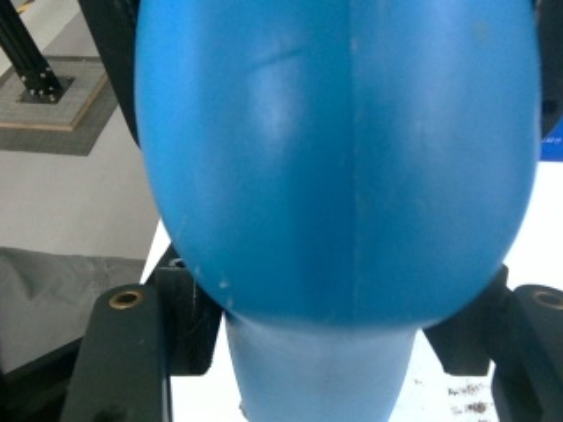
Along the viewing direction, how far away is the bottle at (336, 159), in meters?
0.046 m.
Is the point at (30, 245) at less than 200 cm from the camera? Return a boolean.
True
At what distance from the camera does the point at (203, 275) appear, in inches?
2.4 in.
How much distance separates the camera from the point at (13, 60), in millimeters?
1453 mm.
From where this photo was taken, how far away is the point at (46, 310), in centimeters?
37.2 cm.
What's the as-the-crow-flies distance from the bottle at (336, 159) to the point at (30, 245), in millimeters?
1325 mm.
